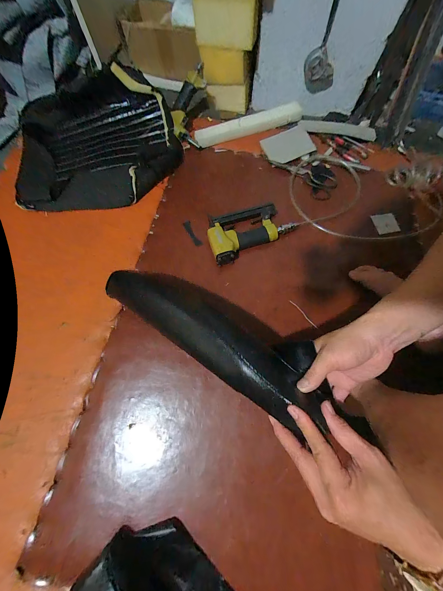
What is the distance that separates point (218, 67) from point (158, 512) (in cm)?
108.3

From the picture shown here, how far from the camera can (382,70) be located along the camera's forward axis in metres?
0.660

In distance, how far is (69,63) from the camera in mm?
607

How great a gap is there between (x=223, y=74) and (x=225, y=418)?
37.75 inches

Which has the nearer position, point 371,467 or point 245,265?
point 371,467

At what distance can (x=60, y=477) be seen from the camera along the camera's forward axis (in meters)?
0.422

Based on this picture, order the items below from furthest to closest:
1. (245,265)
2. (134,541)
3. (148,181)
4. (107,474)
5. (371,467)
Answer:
(148,181) → (245,265) → (107,474) → (134,541) → (371,467)

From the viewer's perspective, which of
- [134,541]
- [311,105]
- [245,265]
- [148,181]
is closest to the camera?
[134,541]

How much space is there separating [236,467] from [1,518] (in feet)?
1.391

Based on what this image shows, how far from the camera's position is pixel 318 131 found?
700 mm

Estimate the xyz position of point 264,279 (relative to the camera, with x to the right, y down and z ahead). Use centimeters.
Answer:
(10.6, -4.0, 56.1)

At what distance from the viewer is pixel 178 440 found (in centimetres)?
43.6

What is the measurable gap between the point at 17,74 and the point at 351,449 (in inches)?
45.51

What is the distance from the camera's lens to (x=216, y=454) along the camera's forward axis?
0.425 m

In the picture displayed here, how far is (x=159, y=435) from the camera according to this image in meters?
0.440

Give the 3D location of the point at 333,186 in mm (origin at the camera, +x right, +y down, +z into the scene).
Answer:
(317, -309, 642)

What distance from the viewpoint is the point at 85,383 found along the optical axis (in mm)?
474

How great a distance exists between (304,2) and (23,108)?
0.967m

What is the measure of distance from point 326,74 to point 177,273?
27.92 inches

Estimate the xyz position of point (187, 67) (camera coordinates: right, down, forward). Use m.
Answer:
(-0.115, -0.780, 0.774)

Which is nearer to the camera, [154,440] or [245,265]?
[154,440]

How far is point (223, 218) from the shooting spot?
574 mm

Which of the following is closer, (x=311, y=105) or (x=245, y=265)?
(x=245, y=265)
